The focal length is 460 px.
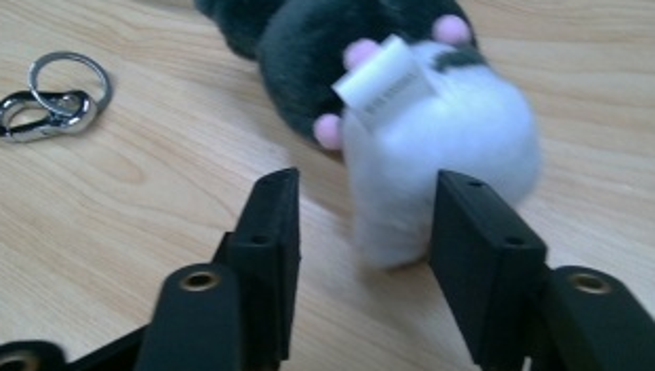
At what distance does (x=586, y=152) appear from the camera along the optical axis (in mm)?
153

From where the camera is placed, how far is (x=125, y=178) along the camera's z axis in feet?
0.564

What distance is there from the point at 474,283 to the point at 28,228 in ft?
0.524

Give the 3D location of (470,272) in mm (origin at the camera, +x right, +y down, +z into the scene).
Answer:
(25, 15, 80)

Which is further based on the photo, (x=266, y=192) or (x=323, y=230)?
(x=323, y=230)

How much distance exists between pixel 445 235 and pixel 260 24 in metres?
0.097

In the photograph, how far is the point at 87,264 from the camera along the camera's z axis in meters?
0.155

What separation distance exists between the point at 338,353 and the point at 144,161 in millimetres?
103

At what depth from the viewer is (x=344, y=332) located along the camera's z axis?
0.436ft

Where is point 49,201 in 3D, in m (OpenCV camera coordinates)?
(-0.104, 0.006, 0.171)

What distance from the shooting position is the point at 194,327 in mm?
60

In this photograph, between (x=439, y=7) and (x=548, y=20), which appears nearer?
(x=439, y=7)

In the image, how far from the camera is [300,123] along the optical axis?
0.476 ft

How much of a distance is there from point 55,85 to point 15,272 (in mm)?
89

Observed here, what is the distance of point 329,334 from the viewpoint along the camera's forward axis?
0.437 feet

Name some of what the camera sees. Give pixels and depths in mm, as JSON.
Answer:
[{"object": "small white label", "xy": [380, 72], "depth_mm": 101}]

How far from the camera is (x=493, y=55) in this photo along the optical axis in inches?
7.12

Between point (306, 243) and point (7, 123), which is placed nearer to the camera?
point (306, 243)
